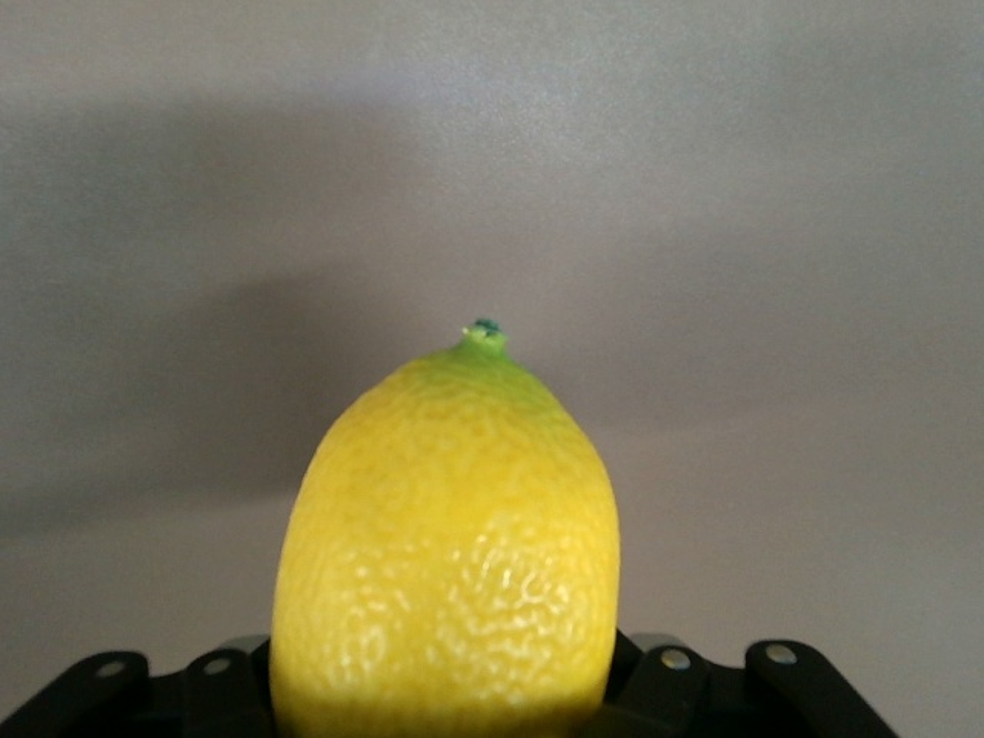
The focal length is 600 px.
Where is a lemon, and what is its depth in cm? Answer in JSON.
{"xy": [446, 603], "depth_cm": 8.5}
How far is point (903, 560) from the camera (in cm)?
31.1
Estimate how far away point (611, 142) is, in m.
0.209
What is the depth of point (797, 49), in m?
0.207
